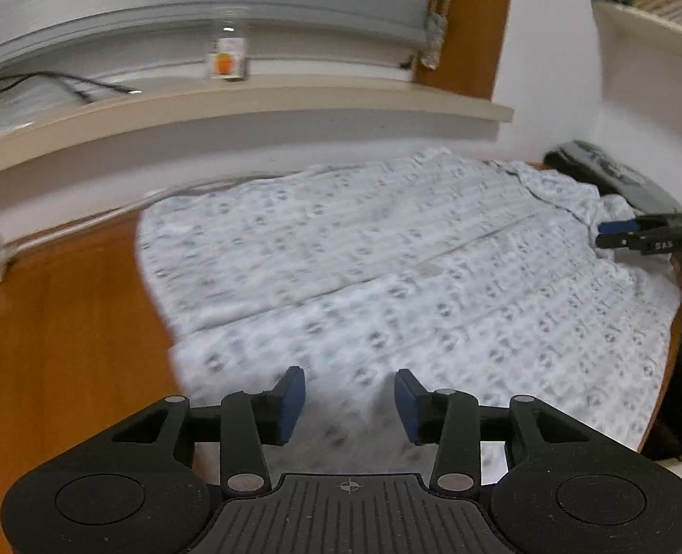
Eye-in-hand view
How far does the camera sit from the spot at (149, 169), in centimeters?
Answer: About 31.9 cm.
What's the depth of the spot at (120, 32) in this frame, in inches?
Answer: About 10.1 in.
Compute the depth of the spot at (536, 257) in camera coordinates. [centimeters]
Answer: About 29.9 cm.
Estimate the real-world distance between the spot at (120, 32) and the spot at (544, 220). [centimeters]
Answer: About 53.3 cm.
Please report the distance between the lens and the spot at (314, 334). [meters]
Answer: About 0.193 m.
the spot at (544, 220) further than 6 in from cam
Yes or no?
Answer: Yes.
